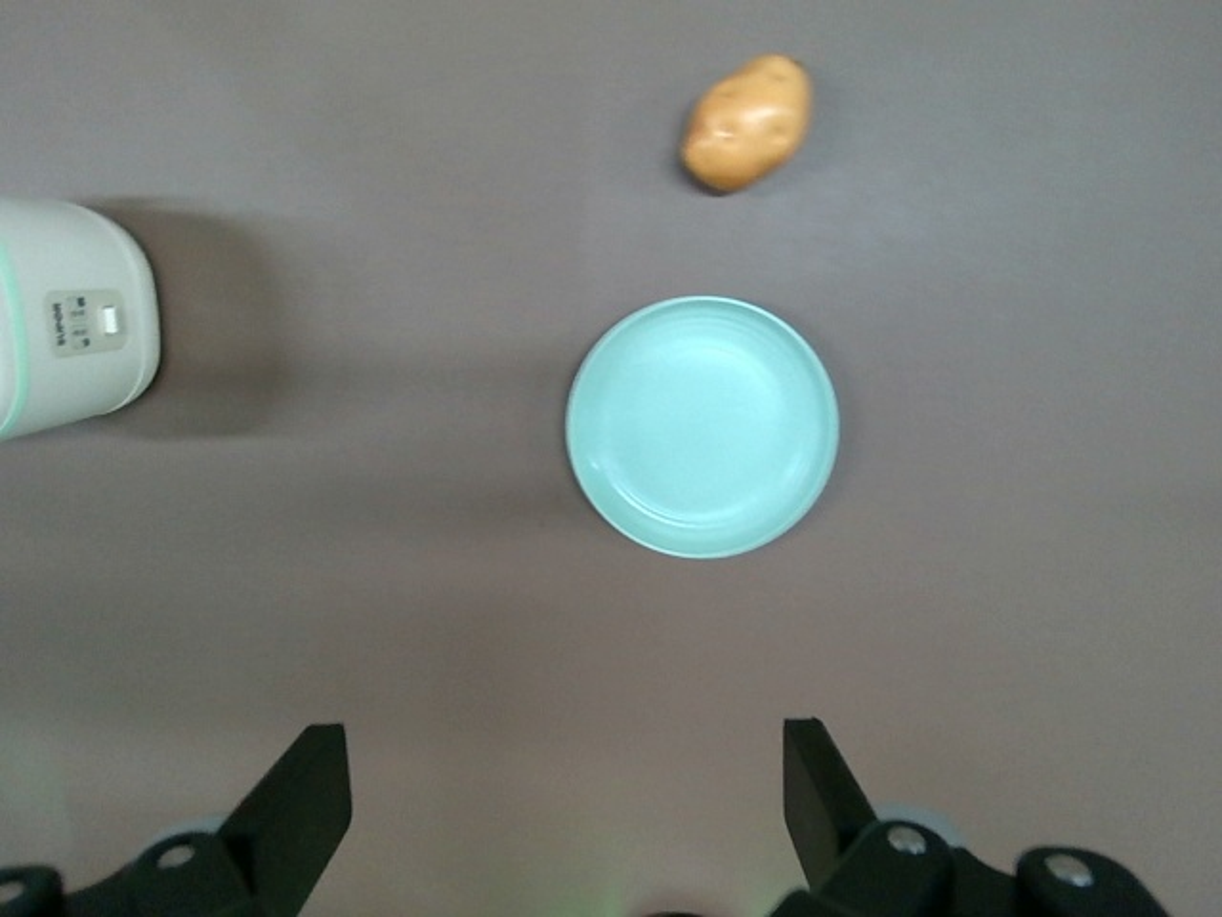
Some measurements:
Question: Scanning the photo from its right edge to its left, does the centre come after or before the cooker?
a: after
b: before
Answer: b: before

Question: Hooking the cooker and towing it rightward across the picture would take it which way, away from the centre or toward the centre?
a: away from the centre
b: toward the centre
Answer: b: toward the centre

